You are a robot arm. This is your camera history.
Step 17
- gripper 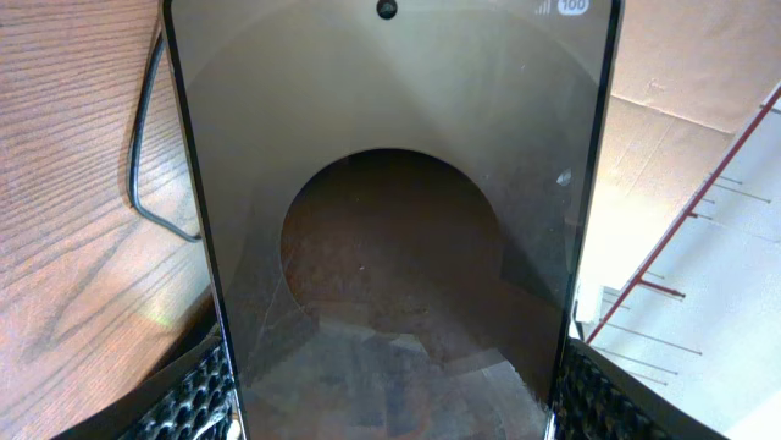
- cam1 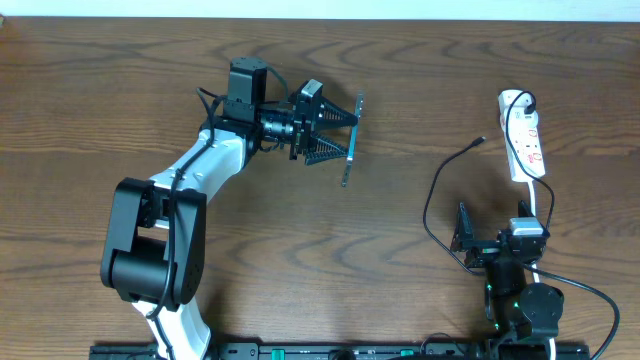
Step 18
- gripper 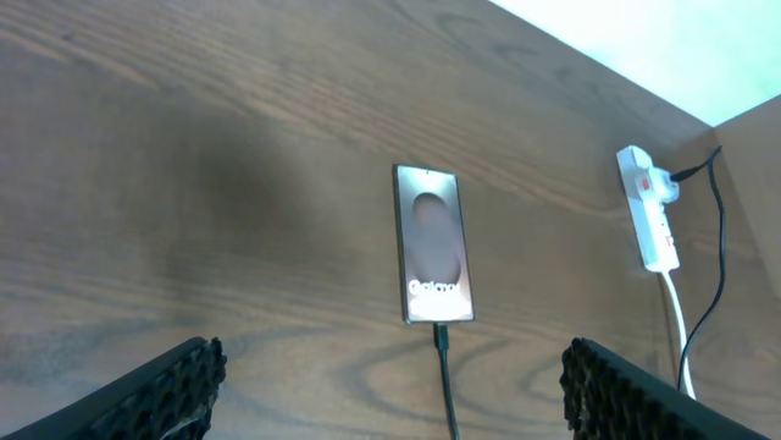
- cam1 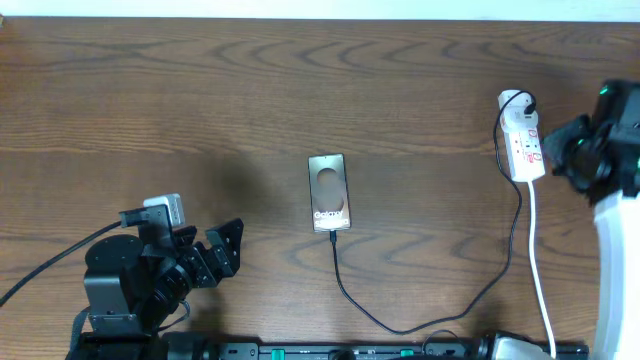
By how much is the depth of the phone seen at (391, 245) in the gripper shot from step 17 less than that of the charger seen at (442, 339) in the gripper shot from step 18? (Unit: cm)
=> 29.1 cm
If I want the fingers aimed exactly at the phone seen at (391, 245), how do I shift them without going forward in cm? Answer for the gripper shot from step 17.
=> 0.0 cm to the right; 3.3 cm up
